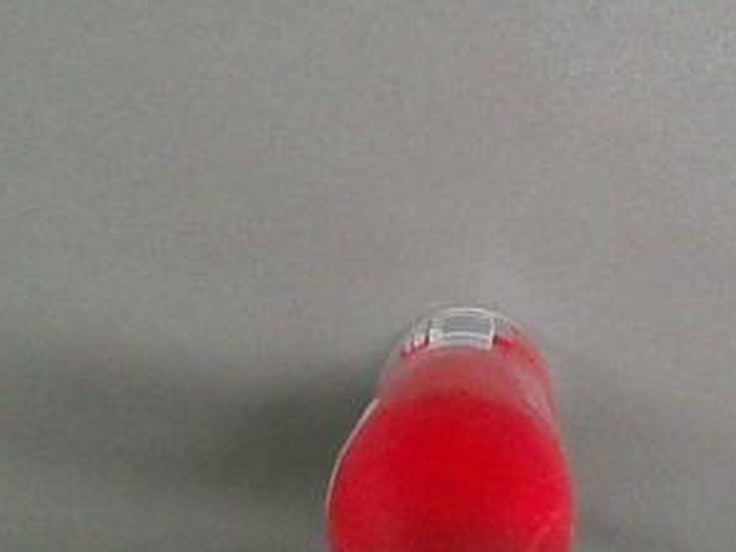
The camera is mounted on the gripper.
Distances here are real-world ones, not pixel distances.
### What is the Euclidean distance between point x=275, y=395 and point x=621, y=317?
About 11.0 centimeters.

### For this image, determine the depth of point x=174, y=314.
Somewhere near 30.6 centimeters.

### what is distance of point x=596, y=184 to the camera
Approximately 28.6 centimeters.

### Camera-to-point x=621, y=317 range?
Point x=621, y=317 sits about 29.1 centimeters away.

